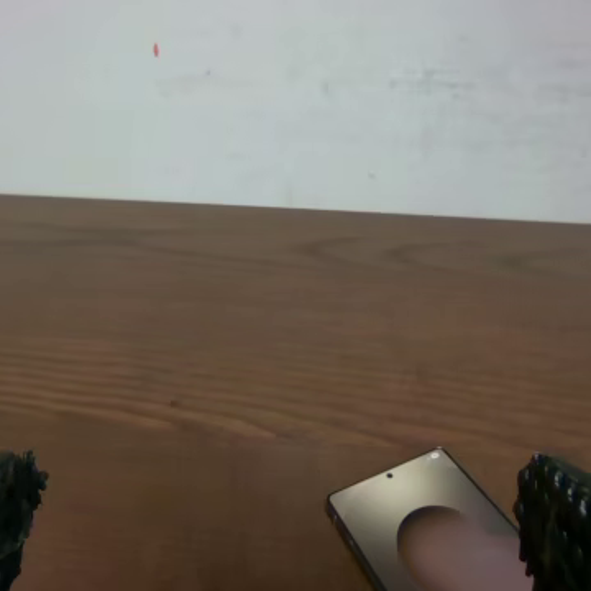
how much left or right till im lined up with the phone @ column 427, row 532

Just about 7.2 cm right.

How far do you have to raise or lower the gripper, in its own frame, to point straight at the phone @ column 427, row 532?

Move 14.3 cm down.

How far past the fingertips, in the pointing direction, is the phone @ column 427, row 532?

That'd be 10.9 cm.

